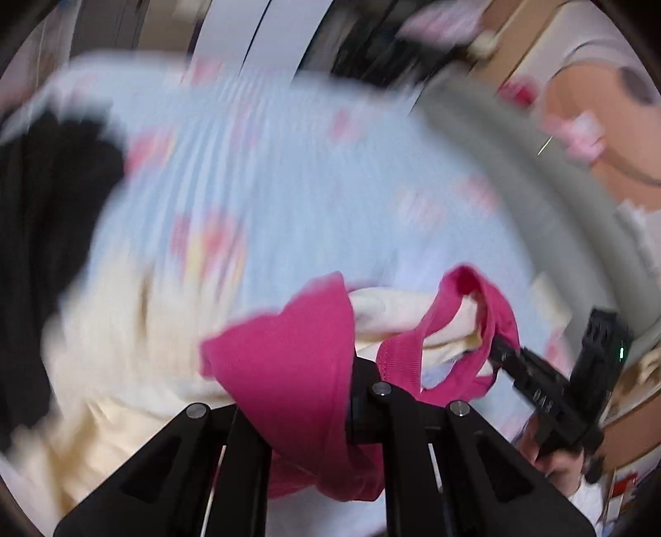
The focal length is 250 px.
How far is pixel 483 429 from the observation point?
0.053 metres

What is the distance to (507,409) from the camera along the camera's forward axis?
1.072 ft

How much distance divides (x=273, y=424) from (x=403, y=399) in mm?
41

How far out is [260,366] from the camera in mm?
70

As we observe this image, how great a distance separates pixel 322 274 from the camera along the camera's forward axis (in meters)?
0.366

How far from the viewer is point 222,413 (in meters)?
0.068

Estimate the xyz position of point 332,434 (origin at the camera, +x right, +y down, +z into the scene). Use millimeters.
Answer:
(2, 46, 62)

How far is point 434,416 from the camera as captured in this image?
6.6 cm

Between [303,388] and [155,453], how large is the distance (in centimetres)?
4.8

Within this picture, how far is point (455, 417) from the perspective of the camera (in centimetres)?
6.1

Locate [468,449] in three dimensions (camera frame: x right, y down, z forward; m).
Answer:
(0.037, 0.046, 0.047)

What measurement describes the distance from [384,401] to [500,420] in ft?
1.438

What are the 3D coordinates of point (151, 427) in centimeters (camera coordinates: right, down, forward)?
(-18.7, 16.5, 18.5)

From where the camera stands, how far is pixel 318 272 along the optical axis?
0.364 meters

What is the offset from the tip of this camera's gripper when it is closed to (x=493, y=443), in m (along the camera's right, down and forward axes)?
(0.046, 0.012, -0.084)

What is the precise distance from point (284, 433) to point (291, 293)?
0.875 feet

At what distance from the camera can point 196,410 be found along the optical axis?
0.064 m
